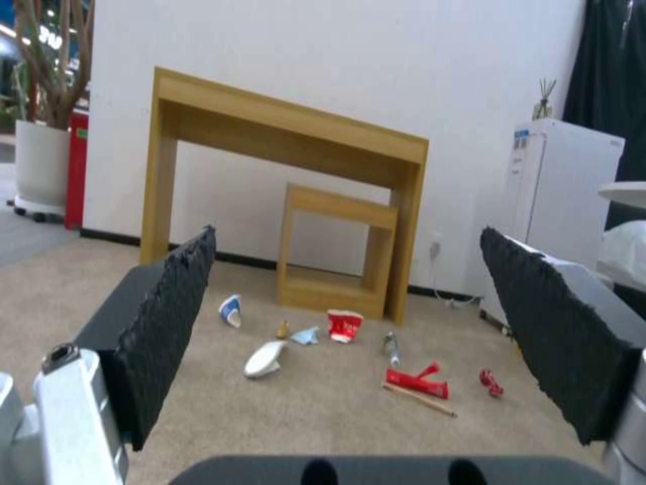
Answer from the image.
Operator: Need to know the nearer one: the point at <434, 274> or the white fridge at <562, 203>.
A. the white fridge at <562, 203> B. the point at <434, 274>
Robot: A
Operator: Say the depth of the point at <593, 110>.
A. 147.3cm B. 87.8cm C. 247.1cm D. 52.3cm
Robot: C
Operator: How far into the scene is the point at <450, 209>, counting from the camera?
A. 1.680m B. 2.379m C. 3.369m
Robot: B
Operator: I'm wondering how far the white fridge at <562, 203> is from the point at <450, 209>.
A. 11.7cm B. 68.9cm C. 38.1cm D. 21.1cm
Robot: B
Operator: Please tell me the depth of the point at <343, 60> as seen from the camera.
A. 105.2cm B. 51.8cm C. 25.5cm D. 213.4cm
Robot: D
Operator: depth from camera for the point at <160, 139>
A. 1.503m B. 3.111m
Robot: A
